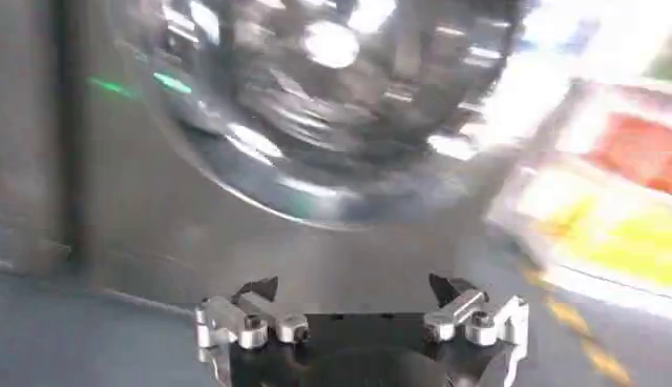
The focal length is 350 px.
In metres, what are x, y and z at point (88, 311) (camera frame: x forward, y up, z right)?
(0.599, -0.194, -0.438)

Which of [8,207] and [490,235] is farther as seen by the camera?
[490,235]

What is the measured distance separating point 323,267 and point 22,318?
492 mm

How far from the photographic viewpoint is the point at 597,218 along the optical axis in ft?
3.780

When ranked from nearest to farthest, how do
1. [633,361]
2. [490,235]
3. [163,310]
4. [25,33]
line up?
1. [25,33]
2. [163,310]
3. [633,361]
4. [490,235]

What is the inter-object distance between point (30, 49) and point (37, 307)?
1.326ft

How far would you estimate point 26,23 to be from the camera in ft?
1.566

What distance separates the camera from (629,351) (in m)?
1.087

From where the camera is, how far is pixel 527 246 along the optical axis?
1373 millimetres

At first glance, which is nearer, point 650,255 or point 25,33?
point 25,33

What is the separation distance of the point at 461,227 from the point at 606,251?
939 mm

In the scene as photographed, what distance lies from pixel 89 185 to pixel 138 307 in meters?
0.234

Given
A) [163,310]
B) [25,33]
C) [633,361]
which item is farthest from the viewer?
[633,361]

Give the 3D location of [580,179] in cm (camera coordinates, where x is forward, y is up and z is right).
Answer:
(119.2, 7.2, 83.1)

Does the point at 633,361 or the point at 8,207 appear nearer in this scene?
the point at 8,207

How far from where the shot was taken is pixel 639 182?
1100 millimetres

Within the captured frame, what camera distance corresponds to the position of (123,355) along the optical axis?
0.556 meters

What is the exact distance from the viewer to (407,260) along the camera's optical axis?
62.5 cm

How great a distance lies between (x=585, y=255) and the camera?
3.950ft

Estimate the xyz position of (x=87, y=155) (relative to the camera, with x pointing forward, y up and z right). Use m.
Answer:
(0.561, 0.073, -0.411)

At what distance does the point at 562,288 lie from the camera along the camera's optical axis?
4.110 feet

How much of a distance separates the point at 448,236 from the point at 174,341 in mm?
513

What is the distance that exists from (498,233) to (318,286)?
1.116m
